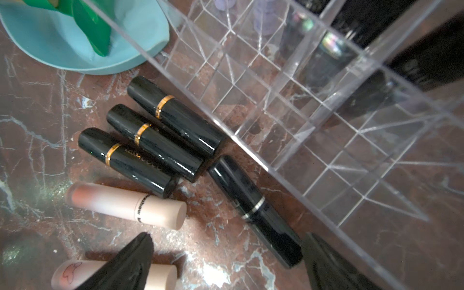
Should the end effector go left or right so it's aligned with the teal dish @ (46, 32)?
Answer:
Left
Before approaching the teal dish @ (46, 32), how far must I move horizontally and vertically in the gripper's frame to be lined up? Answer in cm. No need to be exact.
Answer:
16 centimetres to the left / 11 centimetres up
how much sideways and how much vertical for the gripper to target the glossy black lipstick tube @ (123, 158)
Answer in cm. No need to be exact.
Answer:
7 centimetres to the left / 3 centimetres up
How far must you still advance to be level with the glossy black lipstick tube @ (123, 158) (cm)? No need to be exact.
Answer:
Approx. 4 centimetres
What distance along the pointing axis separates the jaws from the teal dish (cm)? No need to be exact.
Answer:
Approx. 11 centimetres
